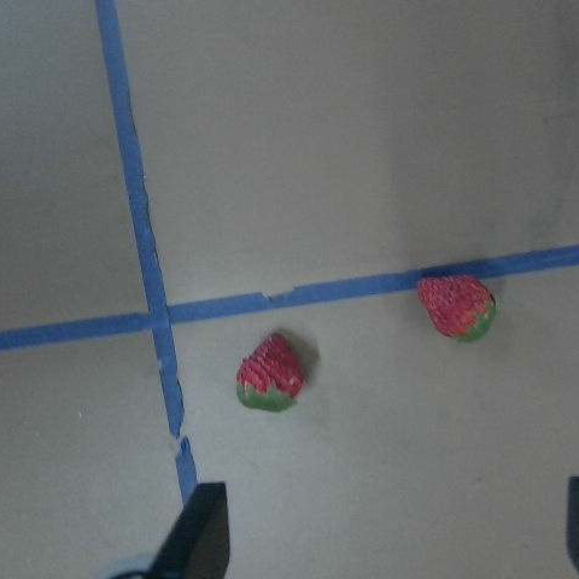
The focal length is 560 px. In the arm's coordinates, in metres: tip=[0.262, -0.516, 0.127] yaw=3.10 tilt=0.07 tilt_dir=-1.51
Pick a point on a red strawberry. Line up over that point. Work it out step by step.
Red strawberry: at (461, 306)
Going straight down, the gripper lands at: (380, 394)
Offset right in the image ≈ 0.037 m
Offset up in the image ≈ 0.047 m
Image right, in the arm's axes = (cos(yaw), sin(yaw)) = (cos(3.10), sin(3.10)) = (-0.999, 0.042)
Image up, in the arm's axes = (-sin(yaw), cos(yaw)) = (-0.042, -0.999)
Move = offset right × image right + offset up × image up = 0.037 × (-0.999, 0.042) + 0.047 × (-0.042, -0.999) = (-0.039, -0.045) m
Target = tip + move = (0.262, -0.516) + (-0.039, -0.045) = (0.223, -0.561) m
Distance to move = √((-0.039)² + (-0.045)²) = 0.060 m
Lined up before moving (within 0.02 m)? 0.060 ≥ 0.02, so no
